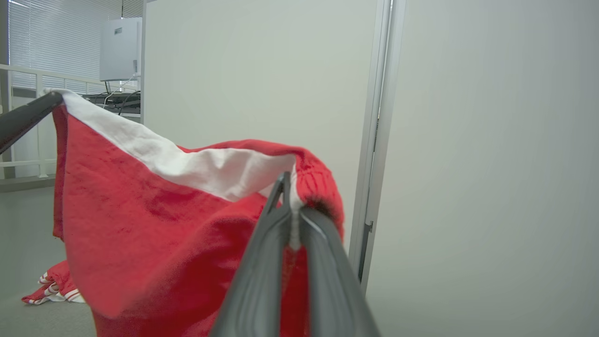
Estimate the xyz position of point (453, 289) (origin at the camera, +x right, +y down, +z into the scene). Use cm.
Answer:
(40.9, 32.7, 58.3)

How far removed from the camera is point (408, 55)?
0.566 meters

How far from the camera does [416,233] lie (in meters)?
0.611

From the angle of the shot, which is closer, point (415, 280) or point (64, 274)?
point (64, 274)

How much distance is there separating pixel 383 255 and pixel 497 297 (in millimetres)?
284

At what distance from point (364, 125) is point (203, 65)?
626 mm

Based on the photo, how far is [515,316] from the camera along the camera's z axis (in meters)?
0.529

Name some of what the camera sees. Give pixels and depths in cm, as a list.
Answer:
- garment (154, 220): 15.6 cm

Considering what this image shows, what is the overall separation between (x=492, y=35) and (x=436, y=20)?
0.406 feet

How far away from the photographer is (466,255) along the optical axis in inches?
22.31

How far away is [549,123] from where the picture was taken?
0.464m

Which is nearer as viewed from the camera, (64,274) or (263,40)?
(64,274)

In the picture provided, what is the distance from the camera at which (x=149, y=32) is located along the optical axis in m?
0.916

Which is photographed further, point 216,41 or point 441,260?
point 216,41

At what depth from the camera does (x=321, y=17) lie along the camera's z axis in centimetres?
65.2

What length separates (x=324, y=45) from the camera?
659 mm

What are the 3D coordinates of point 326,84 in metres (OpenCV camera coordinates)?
(0.084, -0.236, 0.668)

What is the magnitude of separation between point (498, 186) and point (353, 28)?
1.790 feet
